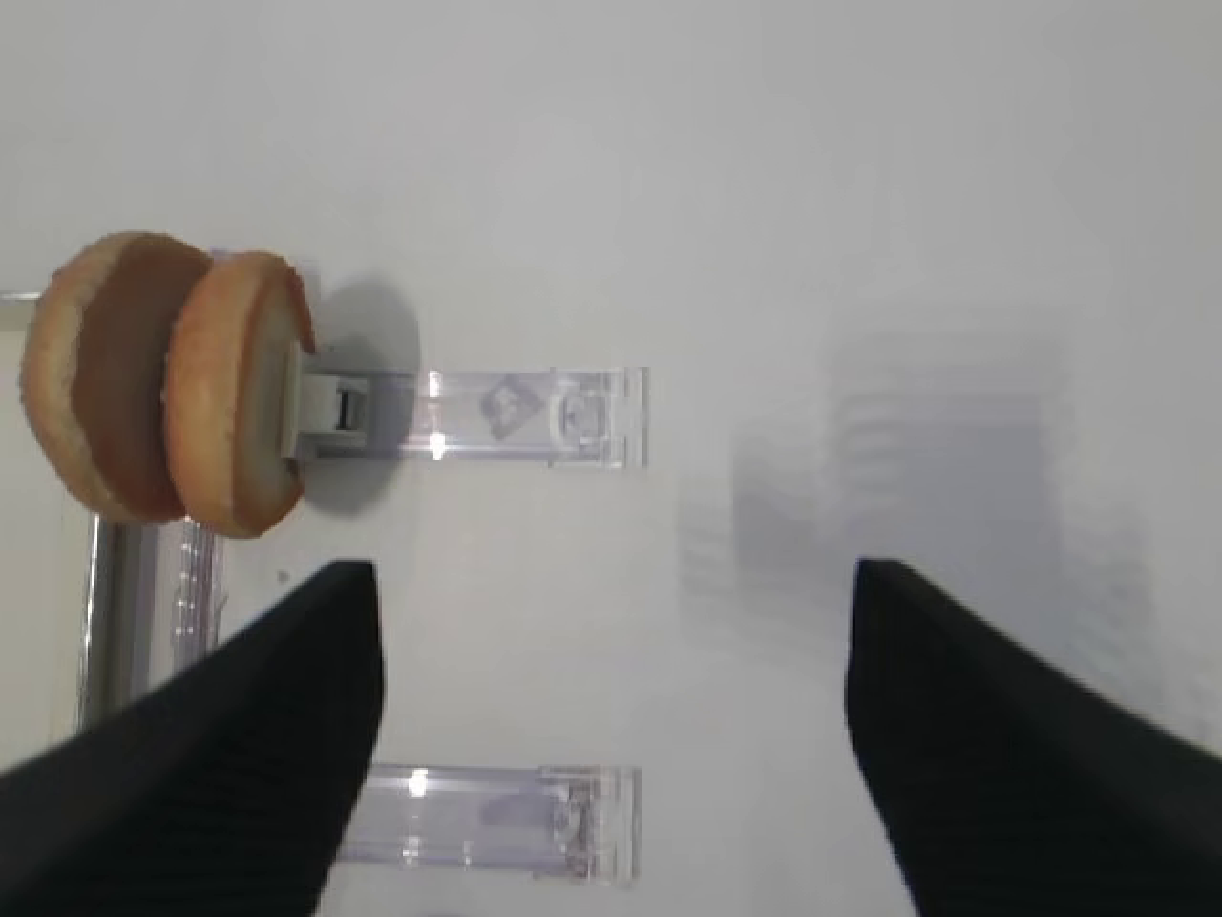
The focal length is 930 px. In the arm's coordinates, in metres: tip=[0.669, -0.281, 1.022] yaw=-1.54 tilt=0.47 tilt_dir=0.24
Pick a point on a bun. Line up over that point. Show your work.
Bun: at (243, 314)
Where the gripper would land: (672, 545)
Offset right in the image ≈ -0.123 m
Offset up in the image ≈ 0.070 m
Image right, in the arm's axes = (cos(yaw), sin(yaw)) = (cos(-1.54), sin(-1.54)) = (0.031, -1.000)
Image up, in the arm's axes = (-sin(yaw), cos(yaw)) = (1.000, 0.031)
Move = offset right × image right + offset up × image up = -0.123 × (0.031, -1.000) + 0.070 × (1.000, 0.031) = (0.066, 0.125) m
New position = tip + move = (0.669, -0.281) + (0.066, 0.125) = (0.735, -0.156) m
Distance to move = √(0.066² + 0.125²) = 0.141 m
Lined up to begin with (within 0.02 m)? 0.141 ≥ 0.02, so no
